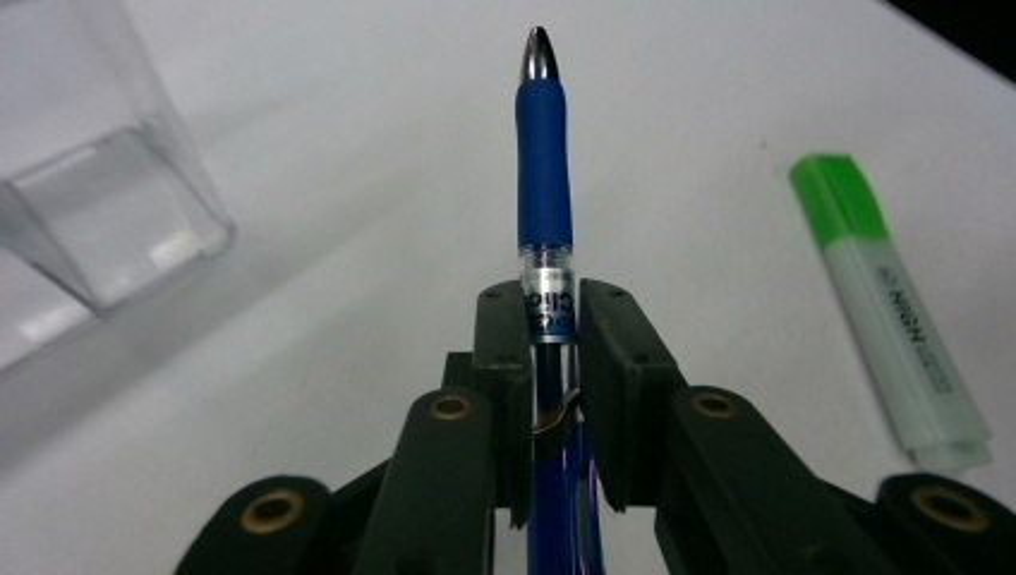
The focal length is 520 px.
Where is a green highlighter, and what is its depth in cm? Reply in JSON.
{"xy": [942, 434], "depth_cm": 16.0}
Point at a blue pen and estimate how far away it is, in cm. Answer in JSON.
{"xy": [561, 516], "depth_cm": 8.4}
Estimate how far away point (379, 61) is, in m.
0.208
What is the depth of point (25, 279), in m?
0.127
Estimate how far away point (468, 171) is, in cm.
19.2
